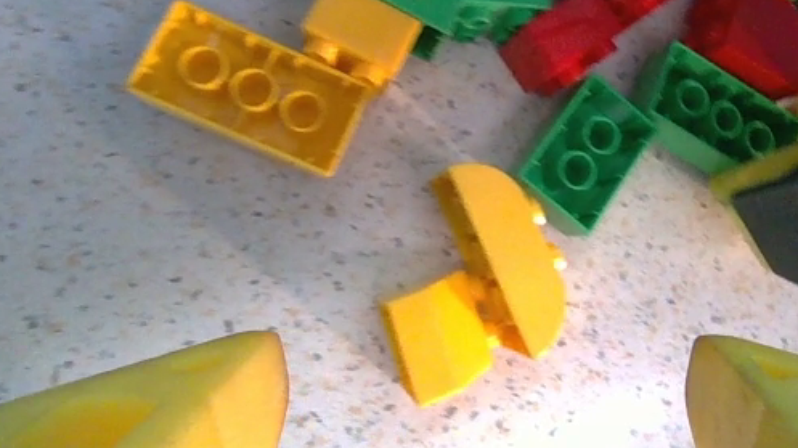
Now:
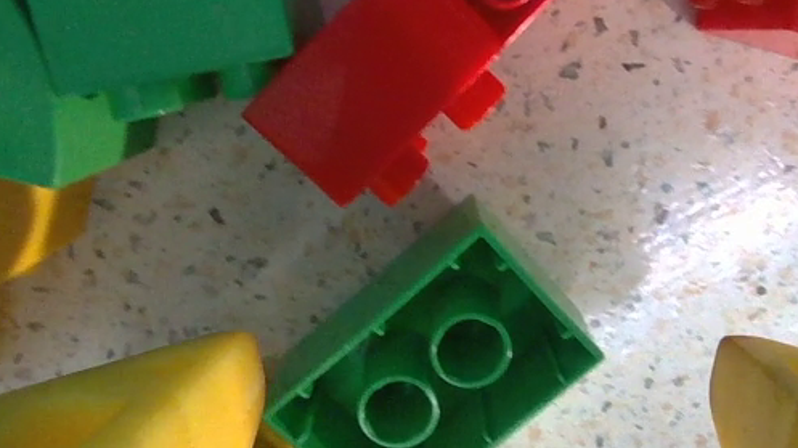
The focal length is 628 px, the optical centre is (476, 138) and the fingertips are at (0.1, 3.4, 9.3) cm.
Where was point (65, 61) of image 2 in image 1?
out of view
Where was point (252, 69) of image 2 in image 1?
[529, 11]
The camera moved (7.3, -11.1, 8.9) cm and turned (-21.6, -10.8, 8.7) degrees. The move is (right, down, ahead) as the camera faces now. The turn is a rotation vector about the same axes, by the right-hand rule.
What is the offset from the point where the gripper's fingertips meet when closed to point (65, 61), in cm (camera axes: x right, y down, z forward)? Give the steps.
Same point in image 1: out of view, so can't triangulate
Depth ≈ 8.0 cm
Right of the camera = (x - centre x) * depth / focal length = (65 - 476) * 8.0 / 628 = -5.2 cm
Down from the camera = (y - centre y) * depth / focal length = (61 - 138) * 8.0 / 628 = -1.0 cm
Offset = (right, down, depth) - fingertips = (-5.2, -1.0, 8.0) - (0.1, 3.4, 9.3) = (-5.3, -4.4, -1.3) cm
If I closed now, would that point be between the fingertips? no
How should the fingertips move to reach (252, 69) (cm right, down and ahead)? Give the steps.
Same point in image 1: (529, 11)
Lens distortion: small
Without the rotation = (529, 11) rotated by (21.6, 10.8, -8.7) degrees = (628, -299)
Disparity in x = 628 - 252 = 376 px
Pixels from centre = 628 - 476 = 152 px
Depth = (focal length * move right - pixels from centre * move ahead) / disparity = (628 * 7.3 - 152 * 8.9) / 376 = (4584.4 - 1352.8) / 376 = 3231.6 / 376 = 8.6 cm
Right of the camera = (x - centre x) * depth / focal length = (252 - 476) * 8.6 / 628 = -3.1 cm
Down from the camera = (y - centre y) * depth / focal length = (69 - 138) * 8.6 / 628 = -0.9 cm
Offset = (right, down, depth) - fingertips = (-3.1, -0.9, 8.6) - (0.1, 3.4, 9.3) = (-3.2, -4.3, -0.7) cm
If I closed now, would that point be between the fingertips? no
